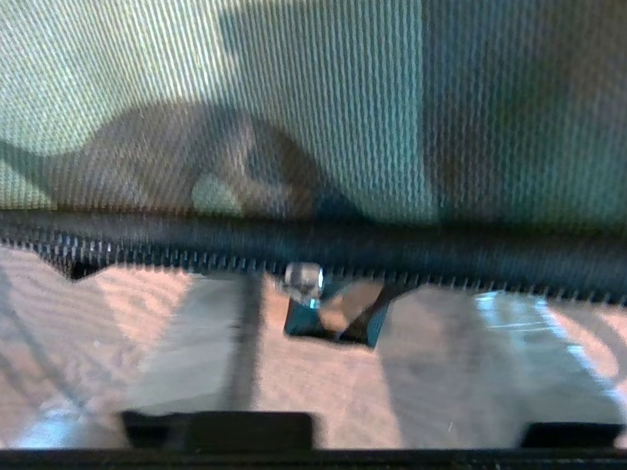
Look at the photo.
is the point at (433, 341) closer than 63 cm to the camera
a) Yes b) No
a)

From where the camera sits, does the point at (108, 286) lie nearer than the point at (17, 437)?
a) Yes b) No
a)

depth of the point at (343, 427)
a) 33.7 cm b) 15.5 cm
a)

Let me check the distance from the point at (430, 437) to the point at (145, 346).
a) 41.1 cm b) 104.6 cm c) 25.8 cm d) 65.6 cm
c)

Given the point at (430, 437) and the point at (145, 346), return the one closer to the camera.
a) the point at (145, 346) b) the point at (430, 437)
b)

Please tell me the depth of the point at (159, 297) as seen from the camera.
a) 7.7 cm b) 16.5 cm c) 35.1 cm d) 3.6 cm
c)

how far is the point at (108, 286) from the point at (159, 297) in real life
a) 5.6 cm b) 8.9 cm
a)

